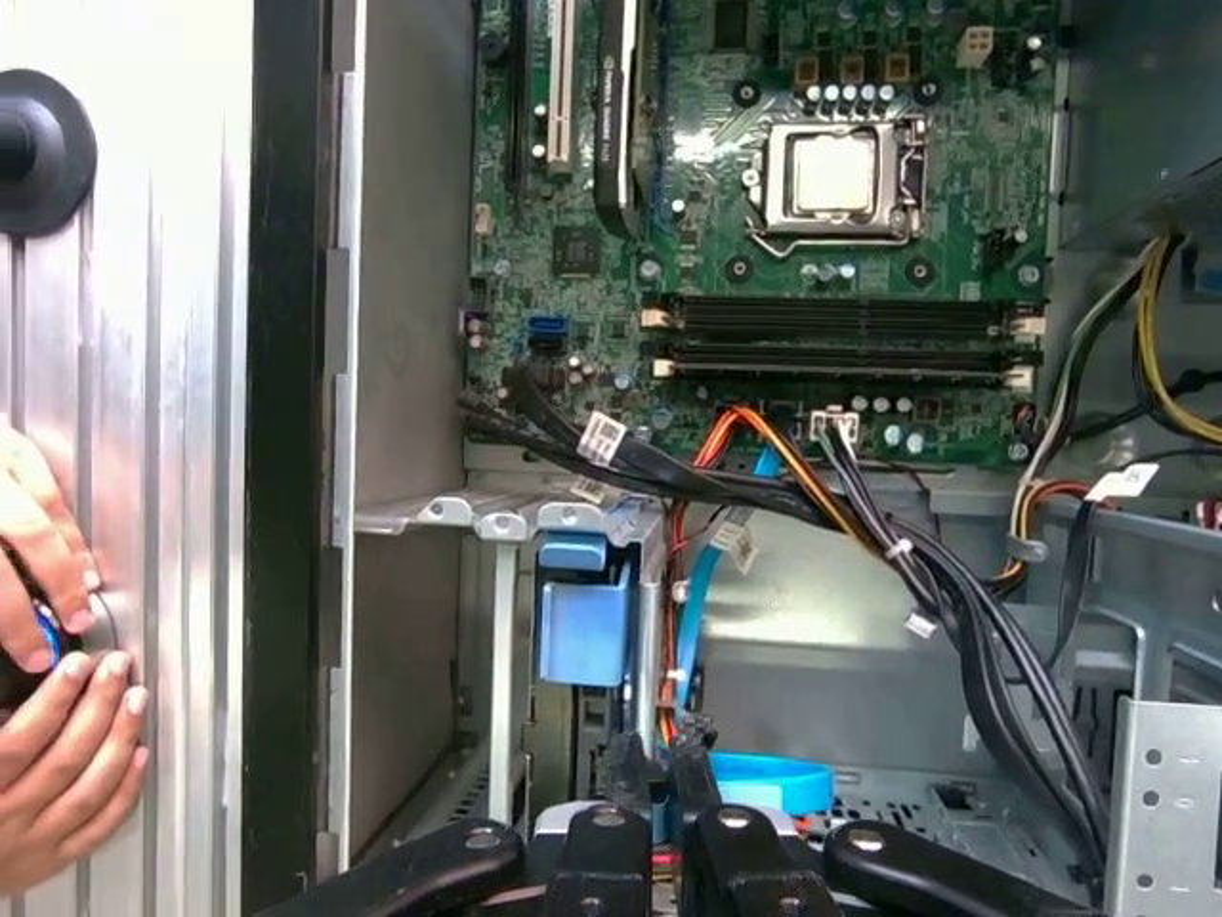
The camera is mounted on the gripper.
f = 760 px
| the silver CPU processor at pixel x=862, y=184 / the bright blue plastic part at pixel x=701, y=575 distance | 0.174 m |
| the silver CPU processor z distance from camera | 0.312 m |
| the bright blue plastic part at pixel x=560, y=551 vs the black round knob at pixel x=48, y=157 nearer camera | The bright blue plastic part |
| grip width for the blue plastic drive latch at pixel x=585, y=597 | 0.024 m |
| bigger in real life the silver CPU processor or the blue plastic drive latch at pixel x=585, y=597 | The silver CPU processor |
